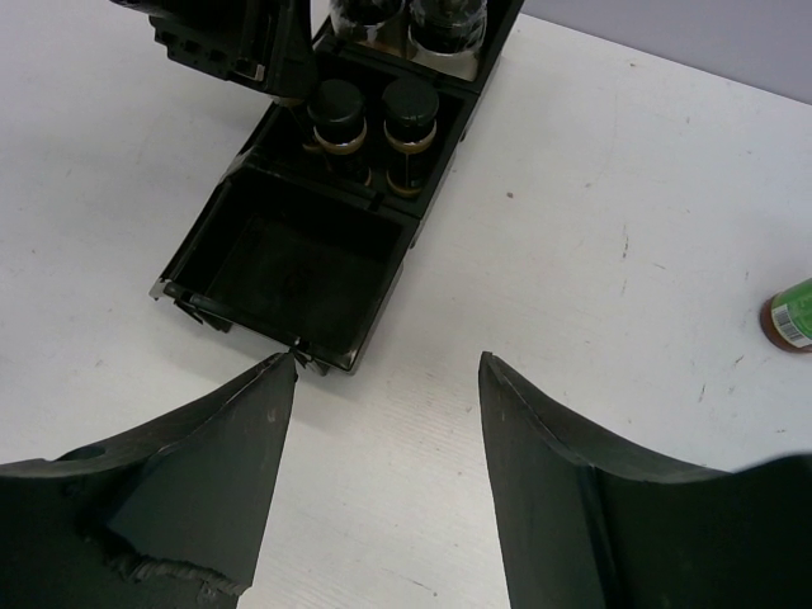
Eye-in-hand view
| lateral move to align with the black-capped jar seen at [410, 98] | right by 7 mm |
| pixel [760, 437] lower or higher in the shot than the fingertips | lower |
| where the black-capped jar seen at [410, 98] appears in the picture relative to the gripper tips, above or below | above |
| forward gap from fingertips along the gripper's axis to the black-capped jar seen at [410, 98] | 258 mm |
